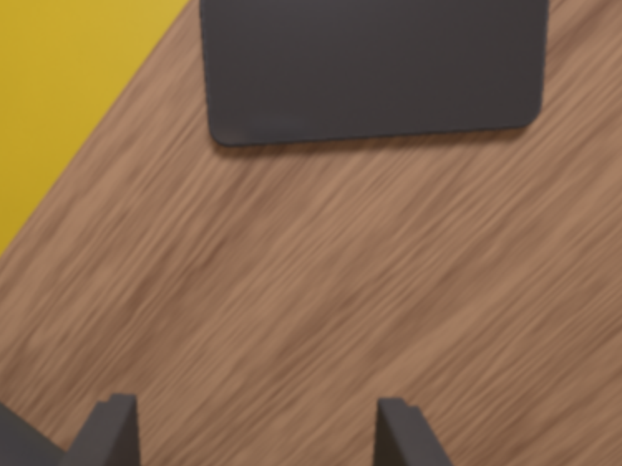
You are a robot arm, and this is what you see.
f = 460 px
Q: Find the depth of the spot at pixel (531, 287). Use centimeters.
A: roughly 23.1 centimeters
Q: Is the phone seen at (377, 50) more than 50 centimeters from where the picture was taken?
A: nope
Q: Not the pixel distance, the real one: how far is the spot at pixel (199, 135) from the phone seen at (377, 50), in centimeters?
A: roughly 8.4 centimeters
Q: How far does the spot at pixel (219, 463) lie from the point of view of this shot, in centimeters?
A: roughly 23.7 centimeters
